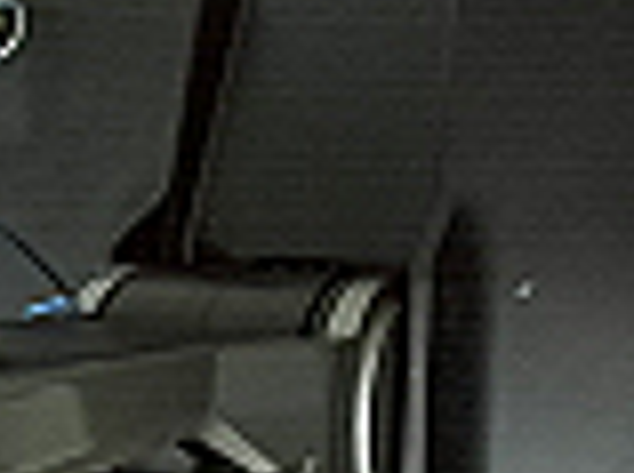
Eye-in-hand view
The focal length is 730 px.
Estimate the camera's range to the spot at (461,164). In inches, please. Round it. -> 16 inches
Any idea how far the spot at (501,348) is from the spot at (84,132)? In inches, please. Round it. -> 13 inches
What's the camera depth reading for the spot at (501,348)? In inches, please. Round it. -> 15 inches
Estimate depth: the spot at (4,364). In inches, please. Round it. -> 10 inches
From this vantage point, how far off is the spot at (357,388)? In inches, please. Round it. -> 14 inches
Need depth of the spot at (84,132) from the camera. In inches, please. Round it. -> 22 inches
